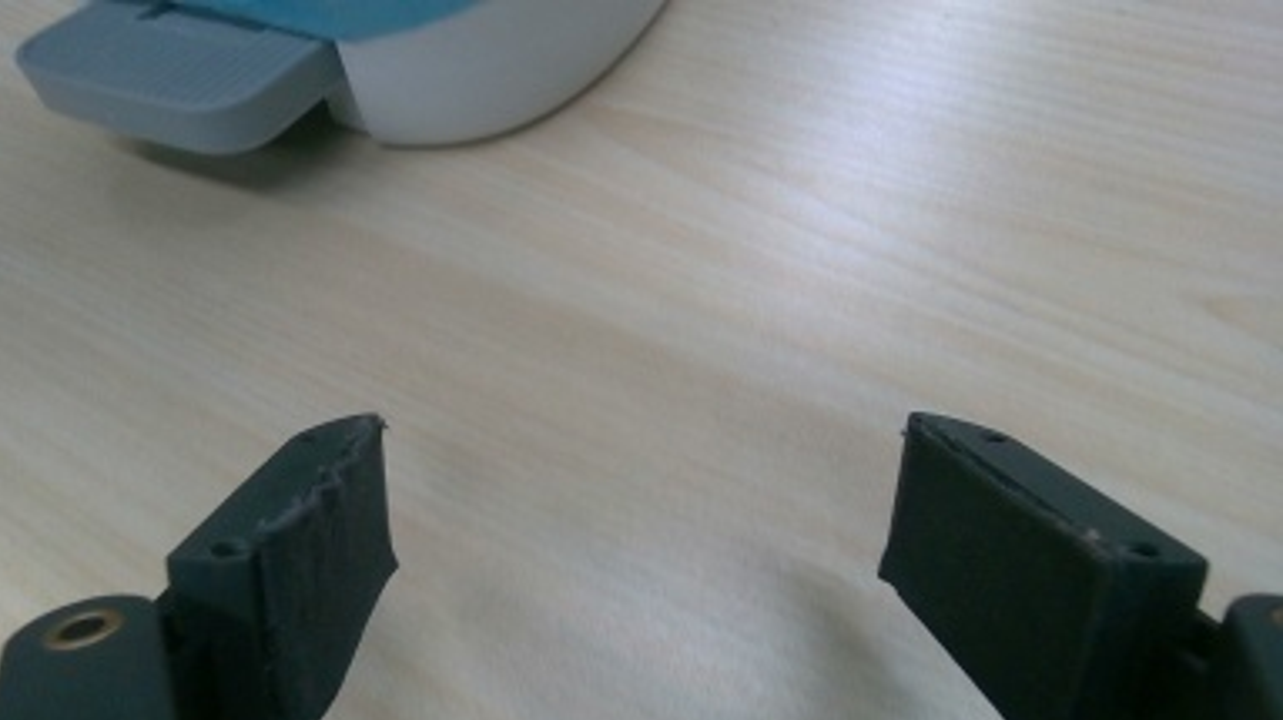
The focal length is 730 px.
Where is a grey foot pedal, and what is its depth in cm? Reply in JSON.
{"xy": [189, 78], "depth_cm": 15.5}
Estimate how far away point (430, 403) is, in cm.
14.4
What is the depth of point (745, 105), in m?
0.197
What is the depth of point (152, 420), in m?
0.143
